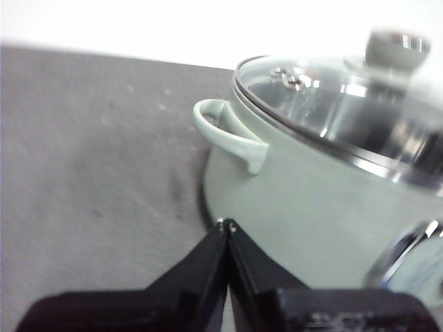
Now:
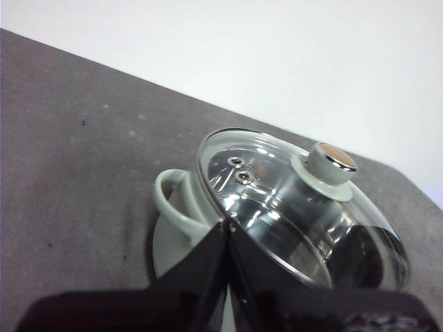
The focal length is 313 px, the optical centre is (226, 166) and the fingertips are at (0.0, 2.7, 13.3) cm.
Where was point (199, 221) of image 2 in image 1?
[254, 140]
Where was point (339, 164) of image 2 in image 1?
[409, 43]
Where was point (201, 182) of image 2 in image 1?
[245, 100]
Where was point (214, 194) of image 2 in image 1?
[264, 105]
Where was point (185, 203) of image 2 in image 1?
[232, 127]
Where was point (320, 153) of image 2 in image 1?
[380, 35]
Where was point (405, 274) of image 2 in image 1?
out of view
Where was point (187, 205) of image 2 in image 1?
[236, 129]
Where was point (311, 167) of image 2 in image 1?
[373, 58]
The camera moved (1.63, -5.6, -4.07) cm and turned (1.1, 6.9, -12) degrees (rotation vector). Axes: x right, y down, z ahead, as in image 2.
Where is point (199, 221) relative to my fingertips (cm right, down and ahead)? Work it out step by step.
In image 1: (254, 140)
Lens distortion: small
Without the rotation = (254, 140) rotated by (-1.1, -6.9, 12) degrees = (221, 149)
Shift in y = 149 - 221 = -72 px
Pixels from centre = 149 - 166 = -17 px
Depth = (focal length * move down - pixels from centre * move ahead) / shift = (313 * (-5.6) - (-17) * (-4.07)) / (-72) = (-1752.8 - 69.19) / (-72) = -1821.99 / (-72) = 25.3 cm
Right of the camera = (x - centre x) * depth / focal length = (199 - 226) * 25.3 / 313 = -2.2 cm
Down from the camera = (y - centre y) * depth / focal length = (221 - 166) * 25.3 / 313 = 4.4 cm
From the fingertips = (right, down, depth) - fingertips = (-2.2, 4.4, 25.3) - (0.0, 2.7, 13.3) = (-2.2, 1.7, 12.0) cm
Would the fingertips close on that exact spot? no
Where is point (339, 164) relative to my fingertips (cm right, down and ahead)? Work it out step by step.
In image 1: (409, 43)
Lens distortion: small
Without the rotation = (409, 43) rotated by (-1.1, -6.9, 12) degrees = (380, 91)
Shift in y = 91 - 164 = -73 px
Pixels from centre = 91 - 166 = -75 px
Depth = (focal length * move down - pixels from centre * move ahead) / shift = (313 * (-5.6) - (-75) * (-4.07)) / (-73) = (-1752.8 - 305.25) / (-73) = -2058.05 / (-73) = 28.2 cm
Right of the camera = (x - centre x) * depth / focal length = (339 - 226) * 28.2 / 313 = 10.2 cm
Down from the camera = (y - centre y) * depth / focal length = (164 - 166) * 28.2 / 313 = -0.2 cm
From the fingertips = (right, down, depth) - fingertips = (10.2, -0.2, 28.2) - (0.0, 2.7, 13.3) = (10.2, -2.9, 14.9) cm
Would the fingertips close on that exact spot? no
